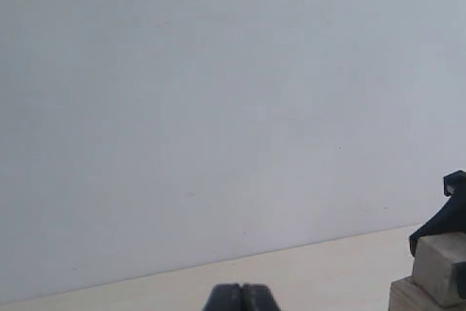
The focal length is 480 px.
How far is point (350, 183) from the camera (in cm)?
75.7
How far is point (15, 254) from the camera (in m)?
0.65
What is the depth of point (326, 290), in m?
0.68
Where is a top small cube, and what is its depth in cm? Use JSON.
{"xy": [439, 252], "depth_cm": 36.3}
